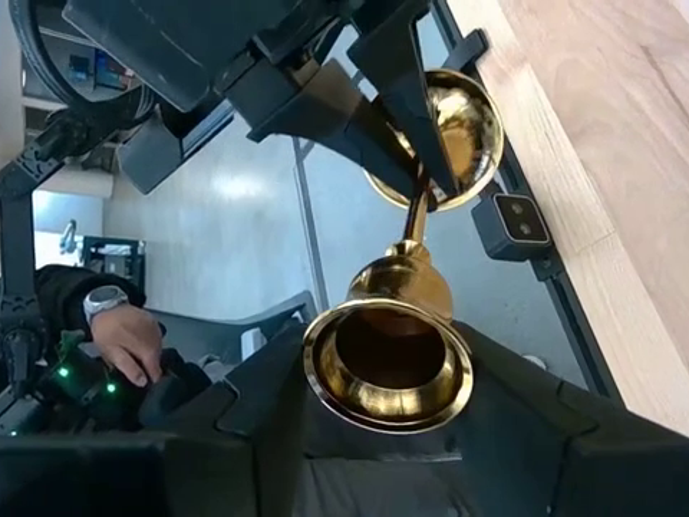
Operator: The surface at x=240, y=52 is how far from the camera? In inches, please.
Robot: 5.8 in
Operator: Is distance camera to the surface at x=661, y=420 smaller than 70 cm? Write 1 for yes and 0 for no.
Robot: 1
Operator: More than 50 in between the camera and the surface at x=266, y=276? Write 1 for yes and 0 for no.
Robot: 1
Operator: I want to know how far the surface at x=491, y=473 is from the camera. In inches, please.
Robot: 3.1 in
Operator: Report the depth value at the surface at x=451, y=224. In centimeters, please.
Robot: 155.8 cm
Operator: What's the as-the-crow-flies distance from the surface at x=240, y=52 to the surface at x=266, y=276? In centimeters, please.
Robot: 274.9 cm
